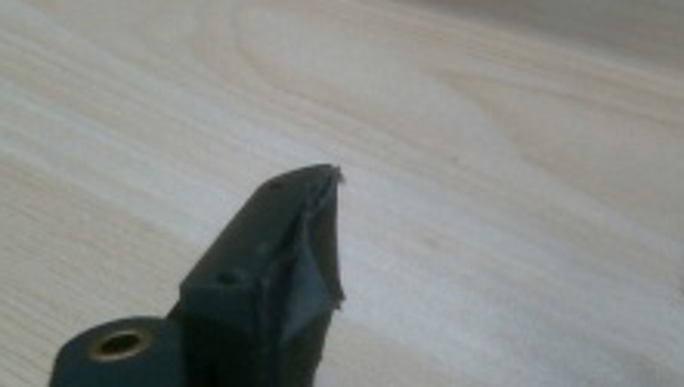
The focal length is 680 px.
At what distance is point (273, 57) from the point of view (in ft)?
0.641

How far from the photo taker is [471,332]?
13.9cm

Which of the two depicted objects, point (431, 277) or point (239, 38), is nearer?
point (431, 277)

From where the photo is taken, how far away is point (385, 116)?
0.571 ft

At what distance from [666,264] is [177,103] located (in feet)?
0.442

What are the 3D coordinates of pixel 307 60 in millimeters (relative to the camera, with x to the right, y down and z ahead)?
(-9, -37, 191)

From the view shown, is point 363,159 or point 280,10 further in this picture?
point 280,10

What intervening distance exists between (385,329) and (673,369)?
5.9cm

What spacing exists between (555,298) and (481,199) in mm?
29

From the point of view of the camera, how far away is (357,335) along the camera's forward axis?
0.146 m

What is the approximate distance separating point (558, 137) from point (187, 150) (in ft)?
0.317

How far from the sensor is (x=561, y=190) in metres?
0.150

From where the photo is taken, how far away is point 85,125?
7.87 inches

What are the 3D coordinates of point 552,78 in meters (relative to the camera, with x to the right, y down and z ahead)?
(0.054, -0.029, 0.166)

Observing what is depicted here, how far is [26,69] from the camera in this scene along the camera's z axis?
0.219m

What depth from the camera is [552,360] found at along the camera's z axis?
13.2 centimetres

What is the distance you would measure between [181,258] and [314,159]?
0.129ft

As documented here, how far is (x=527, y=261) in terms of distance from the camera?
0.144 metres

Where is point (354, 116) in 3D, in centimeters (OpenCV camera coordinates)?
(0.4, -2.0, 17.7)

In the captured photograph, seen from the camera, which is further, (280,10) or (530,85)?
(280,10)

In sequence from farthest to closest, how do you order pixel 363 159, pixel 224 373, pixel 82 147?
pixel 82 147
pixel 363 159
pixel 224 373

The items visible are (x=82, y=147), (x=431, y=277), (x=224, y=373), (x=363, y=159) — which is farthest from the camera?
(x=82, y=147)

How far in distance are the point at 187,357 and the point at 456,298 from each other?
86 millimetres
